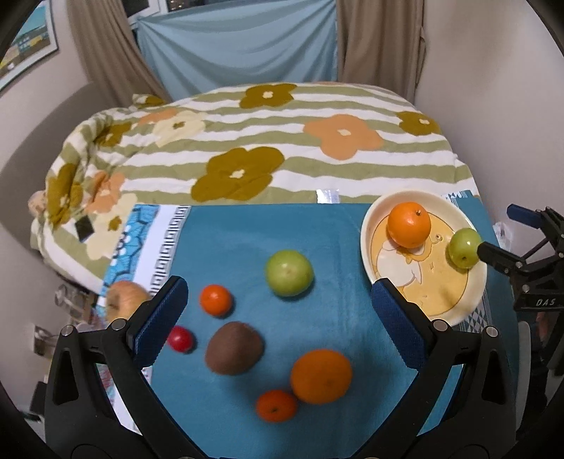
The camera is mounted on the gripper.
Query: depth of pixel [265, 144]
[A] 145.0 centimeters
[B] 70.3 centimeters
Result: B
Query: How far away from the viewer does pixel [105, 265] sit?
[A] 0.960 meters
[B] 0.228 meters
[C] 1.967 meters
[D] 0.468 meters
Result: D
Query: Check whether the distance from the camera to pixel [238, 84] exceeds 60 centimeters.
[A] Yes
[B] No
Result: A
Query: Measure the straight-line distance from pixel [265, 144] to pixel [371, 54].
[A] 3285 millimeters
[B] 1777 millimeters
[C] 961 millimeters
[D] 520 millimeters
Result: C
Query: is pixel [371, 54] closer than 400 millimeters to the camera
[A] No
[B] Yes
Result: A
